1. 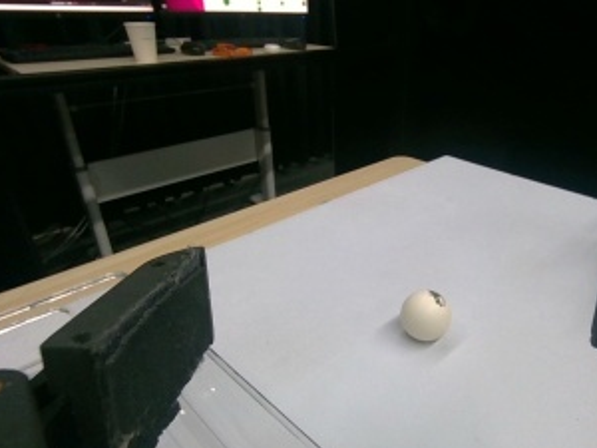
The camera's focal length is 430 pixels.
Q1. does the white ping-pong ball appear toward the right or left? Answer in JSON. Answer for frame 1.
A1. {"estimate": "right"}

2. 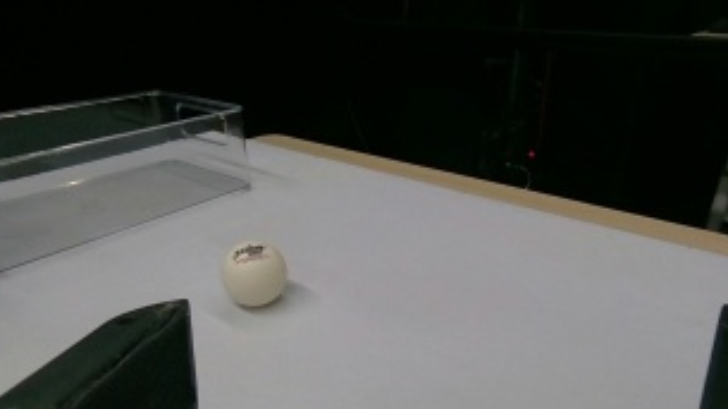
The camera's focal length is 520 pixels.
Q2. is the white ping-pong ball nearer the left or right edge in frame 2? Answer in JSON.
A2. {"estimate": "left"}

